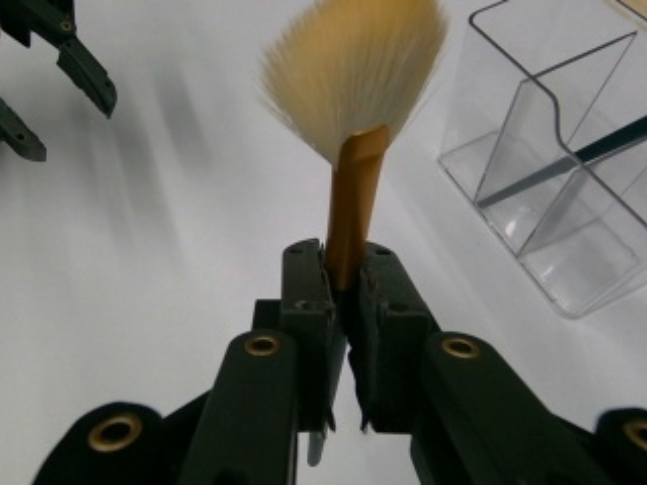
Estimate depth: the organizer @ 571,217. Roughly 7.8 inches.
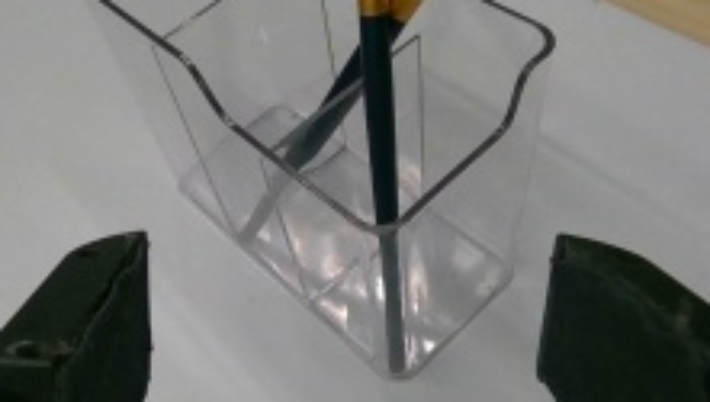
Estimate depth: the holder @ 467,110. Roughly 8.0 inches.
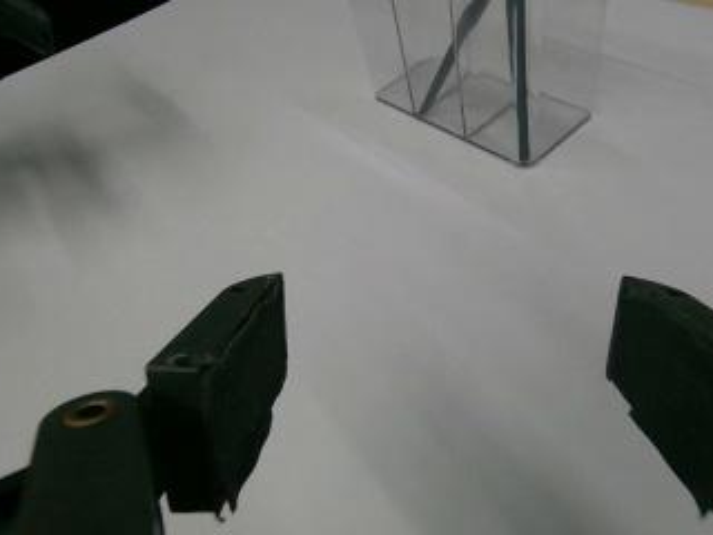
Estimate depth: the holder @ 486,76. Roughly 8.6 inches.
